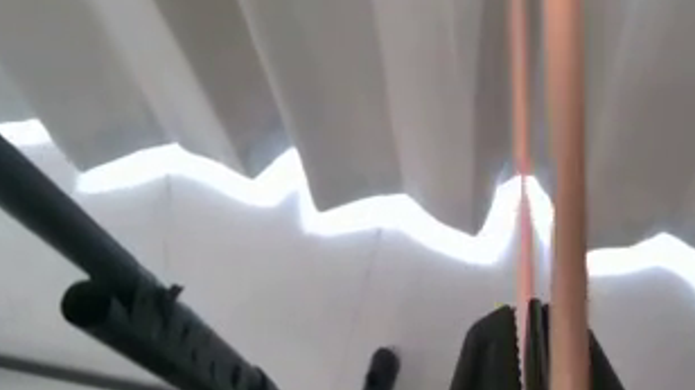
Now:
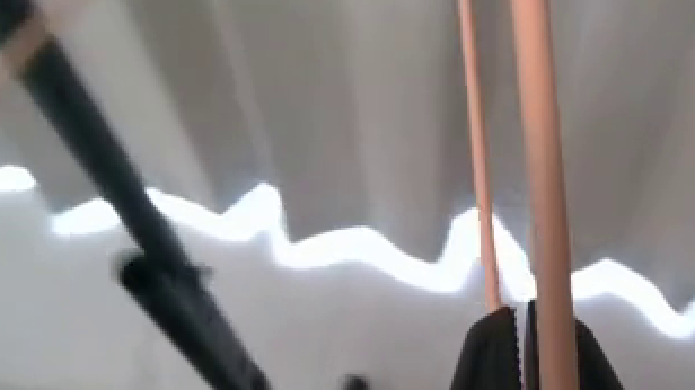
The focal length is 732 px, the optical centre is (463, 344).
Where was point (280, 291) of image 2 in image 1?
[307, 260]
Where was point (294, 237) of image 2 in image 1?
[322, 206]
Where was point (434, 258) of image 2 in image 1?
[473, 228]
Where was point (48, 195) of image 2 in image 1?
[72, 152]
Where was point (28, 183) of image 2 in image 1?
[49, 140]
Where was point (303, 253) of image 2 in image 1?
[332, 221]
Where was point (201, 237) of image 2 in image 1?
[227, 201]
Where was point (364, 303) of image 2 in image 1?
[396, 271]
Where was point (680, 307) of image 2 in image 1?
out of view
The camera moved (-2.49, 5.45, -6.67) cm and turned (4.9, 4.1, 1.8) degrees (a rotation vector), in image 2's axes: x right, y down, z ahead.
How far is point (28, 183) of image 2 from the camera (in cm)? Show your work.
In image 1: (49, 140)
Lens distortion: too large to triangulate
Depth by eye ≈ 123.4 cm
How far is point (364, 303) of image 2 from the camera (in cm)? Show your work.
In image 1: (396, 271)
Lens distortion: small
Corrected for the turn = (396, 271) rotated by (-4.9, -4.1, -1.8) degrees = (342, 336)
Disparity in y = 336 − 303 = 33 px
Pixels from centre = 336 − 344 = -8 px
Depth = (focal length × move down − pixels from centre × move ahead) / disparity = (732 × 5.45 − (-8) × (-6.67)) / 33 = (3989.4 − 53.36) / 33 = 3936.04 / 33 = 119.3 cm
